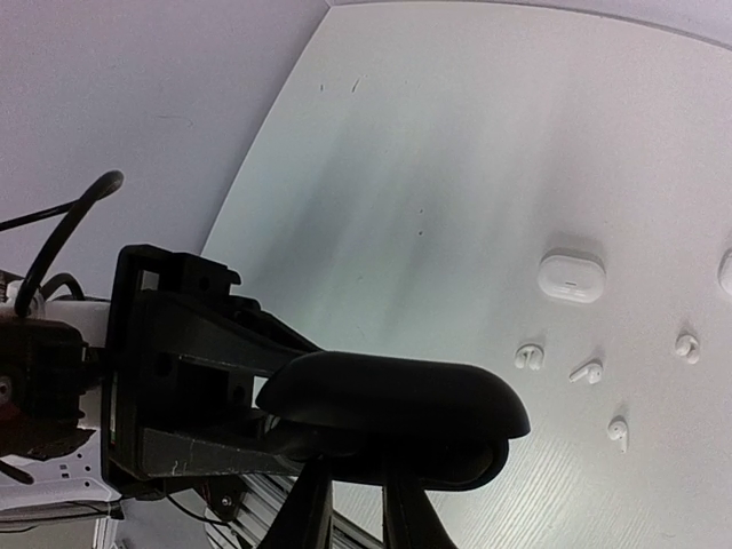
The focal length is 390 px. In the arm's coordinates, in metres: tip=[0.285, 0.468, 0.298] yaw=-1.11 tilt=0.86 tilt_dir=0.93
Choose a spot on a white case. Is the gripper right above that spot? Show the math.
White case: at (571, 276)
Where the gripper would land: (355, 475)
Offset right in the image ≈ 0.078 m
Offset up in the image ≈ 0.111 m
Image right, in the arm's axes = (cos(yaw), sin(yaw)) = (cos(-1.11), sin(-1.11)) = (0.445, -0.896)
Image up, in the arm's axes = (-sin(yaw), cos(yaw)) = (0.896, 0.445)
Move = offset right × image right + offset up × image up = 0.078 × (0.445, -0.896) + 0.111 × (0.896, 0.445) = (0.134, -0.020) m
Goal = tip + move = (0.285, 0.468) + (0.134, -0.020) = (0.419, 0.448) m
Length of the move = √(0.134² + (-0.020)²) = 0.135 m
Lined up (within 0.02 m)? 0.135 ≥ 0.02, so no
